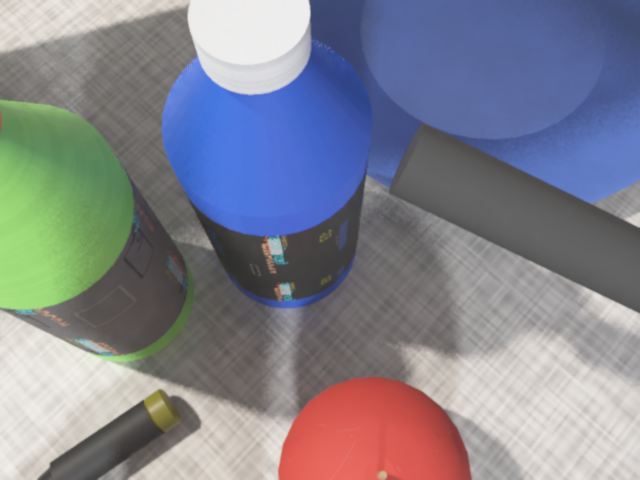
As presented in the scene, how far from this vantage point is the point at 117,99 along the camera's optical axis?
13.67 inches

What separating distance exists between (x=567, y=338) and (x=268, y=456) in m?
0.147

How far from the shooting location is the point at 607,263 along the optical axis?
0.176 metres

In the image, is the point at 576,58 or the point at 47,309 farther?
the point at 576,58

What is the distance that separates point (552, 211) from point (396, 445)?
99mm

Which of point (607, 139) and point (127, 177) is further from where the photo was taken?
point (607, 139)

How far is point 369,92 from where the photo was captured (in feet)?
1.112

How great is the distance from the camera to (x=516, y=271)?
313 mm

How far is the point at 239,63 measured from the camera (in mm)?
155

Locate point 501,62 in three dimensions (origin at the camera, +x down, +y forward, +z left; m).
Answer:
(-0.095, 0.348, -0.097)

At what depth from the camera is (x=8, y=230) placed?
173 millimetres

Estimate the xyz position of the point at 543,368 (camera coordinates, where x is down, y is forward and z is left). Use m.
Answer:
(0.059, 0.297, -0.102)

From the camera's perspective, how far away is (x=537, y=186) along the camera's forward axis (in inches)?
6.98

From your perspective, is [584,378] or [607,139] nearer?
[584,378]

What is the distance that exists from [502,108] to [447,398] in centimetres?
15.2

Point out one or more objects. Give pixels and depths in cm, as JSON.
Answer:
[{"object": "bottle", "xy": [271, 148], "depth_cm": 18.2}]

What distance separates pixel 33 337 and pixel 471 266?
0.690 ft

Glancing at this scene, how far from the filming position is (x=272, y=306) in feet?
1.007
